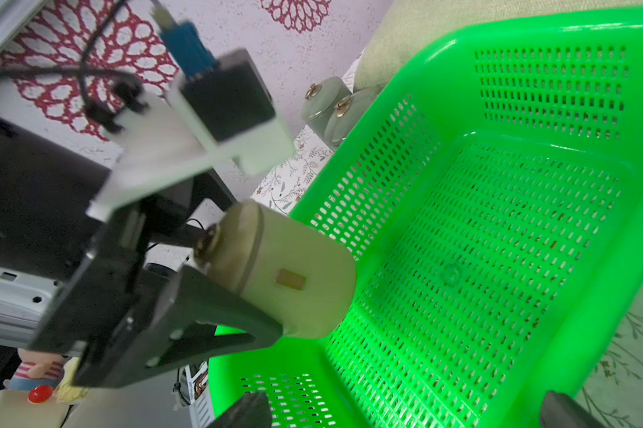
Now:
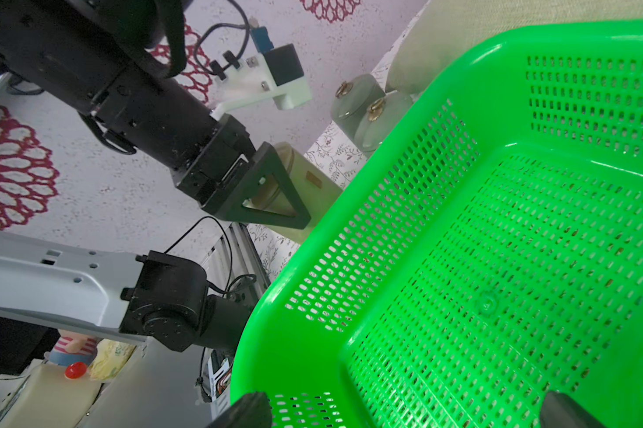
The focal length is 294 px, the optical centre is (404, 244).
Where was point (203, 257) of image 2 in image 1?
[177, 265]
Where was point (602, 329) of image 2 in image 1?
[549, 284]
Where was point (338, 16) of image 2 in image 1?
[307, 26]
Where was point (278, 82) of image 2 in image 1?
moved
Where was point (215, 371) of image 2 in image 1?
[193, 374]
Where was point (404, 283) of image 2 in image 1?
[376, 267]
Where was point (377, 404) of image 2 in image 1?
[354, 379]
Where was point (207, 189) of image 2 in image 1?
moved
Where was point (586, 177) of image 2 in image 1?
[533, 157]
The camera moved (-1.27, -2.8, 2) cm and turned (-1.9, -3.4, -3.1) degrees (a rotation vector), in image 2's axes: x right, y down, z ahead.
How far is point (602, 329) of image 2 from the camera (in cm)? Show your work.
Same point in image 1: (549, 284)
Lens distortion: small
Corrected for the turn = (549, 284) rotated by (1.9, 3.4, 3.1) degrees = (568, 284)
Shift in y = 284 − 329 = -45 px
Pixels from centre = 284 − 244 = 40 px
Depth = (focal length × move down − pixels from centre × move ahead) ÷ shift = (294 × (-2.8) − 40 × 2) ÷ (-45) = (-823.2 − 80) ÷ (-45) = -903.2 ÷ (-45) = 20.1 cm
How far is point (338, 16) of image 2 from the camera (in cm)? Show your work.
Same point in image 1: (307, 26)
Lens distortion: small, but non-square pixels can throw off triangulation
Estimated depth ≈ 61.7 cm
